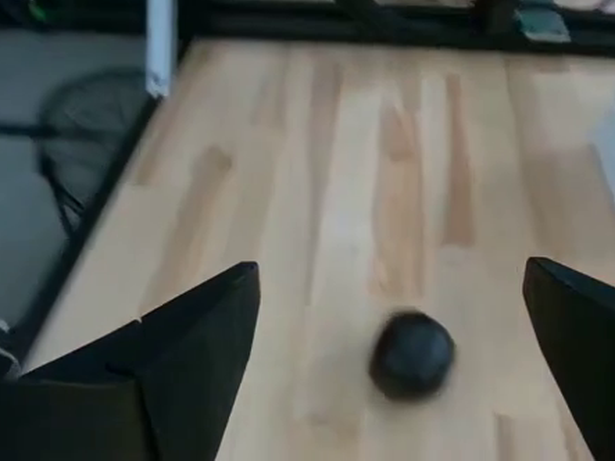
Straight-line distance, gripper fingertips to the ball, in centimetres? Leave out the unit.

17.8

